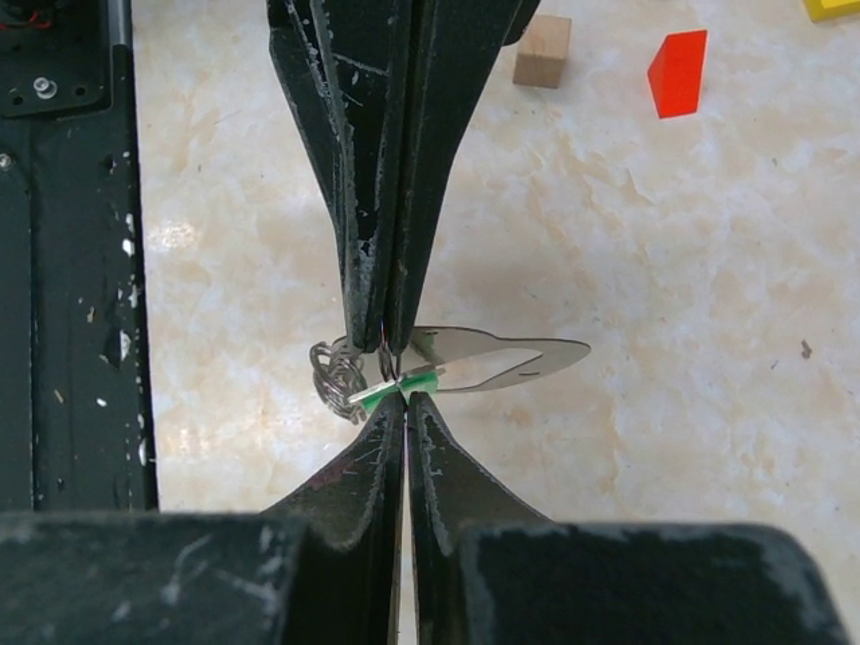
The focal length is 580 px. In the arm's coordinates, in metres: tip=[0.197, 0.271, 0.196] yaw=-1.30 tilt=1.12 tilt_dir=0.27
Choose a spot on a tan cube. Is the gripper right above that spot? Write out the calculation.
Tan cube: at (543, 46)
Where the gripper would land: (412, 443)
Error right in the image ≈ 0.077 m
Error up in the image ≈ 0.233 m
Image right, in the arm's axes = (cos(yaw), sin(yaw)) = (cos(-1.30), sin(-1.30)) = (0.267, -0.964)
Image up, in the arm's axes = (-sin(yaw), cos(yaw)) = (0.964, 0.267)
Move = error right * image right + error up * image up = 0.077 * (0.267, -0.964) + 0.233 * (0.964, 0.267) = (0.245, -0.012) m
Target = tip + move = (0.197, 0.271) + (0.245, -0.012) = (0.442, 0.259) m
Distance to move = sqrt(0.245^2 + (-0.012)^2) = 0.245 m
Lined up (within 0.02 m)? 0.245 >= 0.02, so no
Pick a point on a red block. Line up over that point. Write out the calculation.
Red block: at (677, 63)
Where the gripper would land: (412, 443)
Error right in the image ≈ 0.160 m
Error up in the image ≈ 0.225 m
Image right, in the arm's axes = (cos(yaw), sin(yaw)) = (cos(-1.30), sin(-1.30)) = (0.267, -0.964)
Image up, in the arm's axes = (-sin(yaw), cos(yaw)) = (0.964, 0.267)
Move = error right * image right + error up * image up = 0.160 * (0.267, -0.964) + 0.225 * (0.964, 0.267) = (0.260, -0.094) m
Target = tip + move = (0.197, 0.271) + (0.260, -0.094) = (0.457, 0.177) m
Distance to move = sqrt(0.260^2 + (-0.094)^2) = 0.276 m
Lined up to begin with (within 0.02 m)? 0.276 >= 0.02, so no
